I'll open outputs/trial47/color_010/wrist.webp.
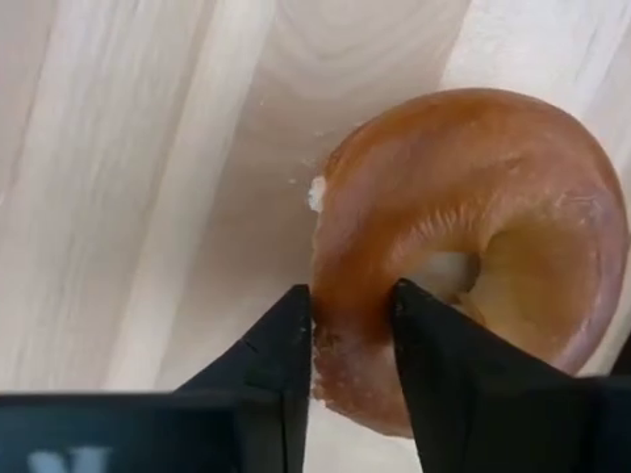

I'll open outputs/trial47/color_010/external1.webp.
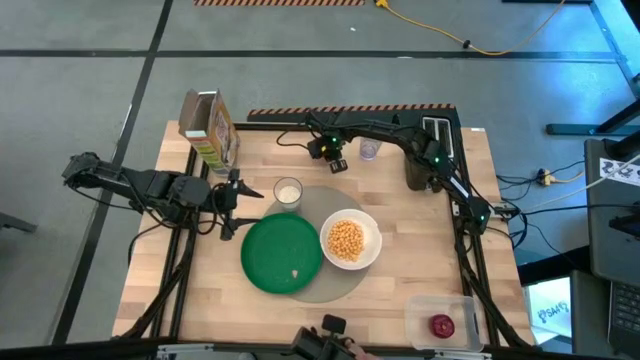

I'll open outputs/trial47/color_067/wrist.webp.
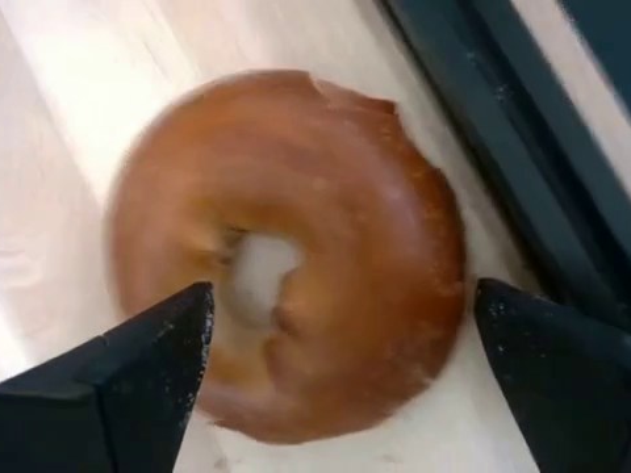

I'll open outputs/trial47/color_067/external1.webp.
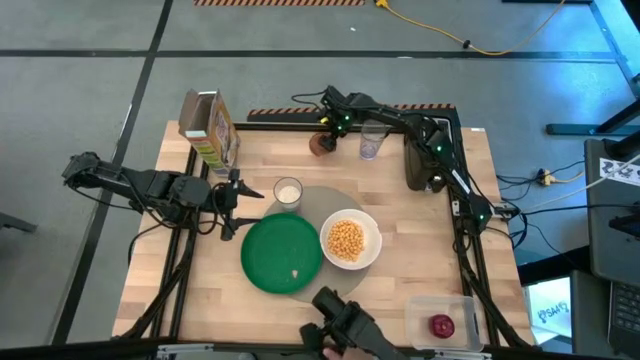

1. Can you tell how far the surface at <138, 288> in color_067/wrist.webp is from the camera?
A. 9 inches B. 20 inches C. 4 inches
C
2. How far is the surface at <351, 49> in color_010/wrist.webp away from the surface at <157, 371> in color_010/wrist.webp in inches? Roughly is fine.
4 inches.
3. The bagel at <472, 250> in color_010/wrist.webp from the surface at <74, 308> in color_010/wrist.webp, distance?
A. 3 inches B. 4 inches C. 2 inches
B
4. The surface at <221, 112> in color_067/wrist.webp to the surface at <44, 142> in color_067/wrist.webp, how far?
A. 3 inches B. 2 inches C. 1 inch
A
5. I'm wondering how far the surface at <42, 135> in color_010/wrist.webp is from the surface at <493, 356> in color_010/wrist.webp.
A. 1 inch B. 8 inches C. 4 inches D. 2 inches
C
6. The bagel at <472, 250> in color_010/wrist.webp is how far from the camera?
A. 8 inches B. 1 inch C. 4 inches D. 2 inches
C
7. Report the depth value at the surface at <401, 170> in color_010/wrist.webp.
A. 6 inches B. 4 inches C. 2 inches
B
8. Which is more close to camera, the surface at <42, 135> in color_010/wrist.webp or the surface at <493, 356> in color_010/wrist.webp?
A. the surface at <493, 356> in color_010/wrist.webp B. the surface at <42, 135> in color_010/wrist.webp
A
